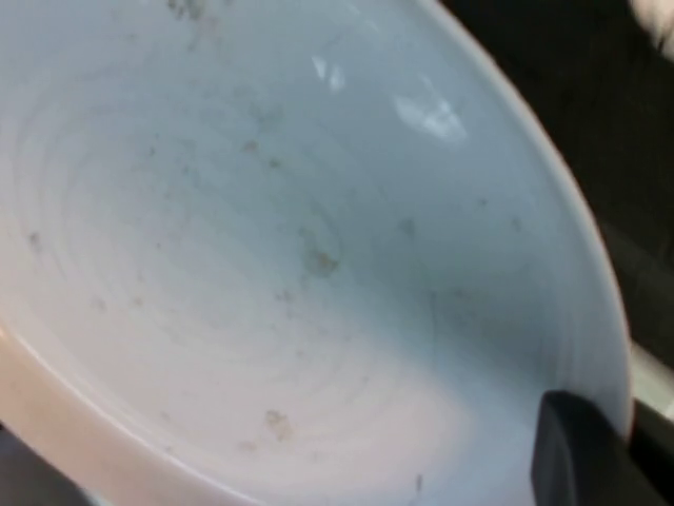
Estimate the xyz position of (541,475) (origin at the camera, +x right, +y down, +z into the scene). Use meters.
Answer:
(0.037, 0.037, 0.111)

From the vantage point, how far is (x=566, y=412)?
10.2 centimetres

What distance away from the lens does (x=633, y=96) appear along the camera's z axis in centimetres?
43.8

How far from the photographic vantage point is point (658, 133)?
42.8 cm

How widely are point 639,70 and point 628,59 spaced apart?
0.43 inches

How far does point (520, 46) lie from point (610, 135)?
9.0cm

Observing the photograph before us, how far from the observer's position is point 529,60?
456mm

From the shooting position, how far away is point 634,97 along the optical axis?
43.7 centimetres

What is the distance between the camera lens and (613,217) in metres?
0.419

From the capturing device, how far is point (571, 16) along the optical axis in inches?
17.95

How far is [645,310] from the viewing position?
0.394 meters

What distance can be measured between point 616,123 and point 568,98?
0.036 metres

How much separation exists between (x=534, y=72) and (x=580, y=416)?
15.78 inches

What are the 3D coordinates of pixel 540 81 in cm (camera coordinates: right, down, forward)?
(14.9, -12.6, 45.0)

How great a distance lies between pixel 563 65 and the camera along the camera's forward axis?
0.451 meters

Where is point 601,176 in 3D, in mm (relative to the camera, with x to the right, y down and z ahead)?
(182, -56, 427)

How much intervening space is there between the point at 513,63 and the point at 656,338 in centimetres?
21.1

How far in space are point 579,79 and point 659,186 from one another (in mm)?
92
